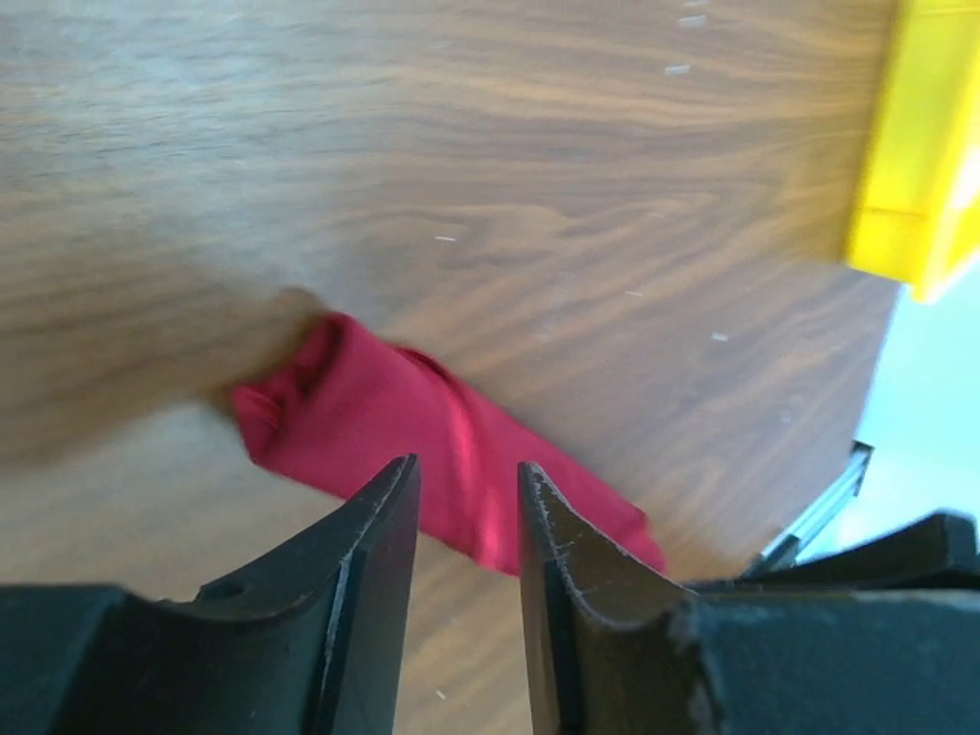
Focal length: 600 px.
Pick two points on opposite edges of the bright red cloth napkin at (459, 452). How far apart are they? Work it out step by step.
Real size ≈ 5.5 cm
Opposite edges: (424, 531), (485, 397)
Apparent size = sqrt((485 - 424)^2 + (531 - 397)^2) = 147 px
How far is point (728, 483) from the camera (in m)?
0.46
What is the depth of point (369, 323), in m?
0.19
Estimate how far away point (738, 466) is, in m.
0.47
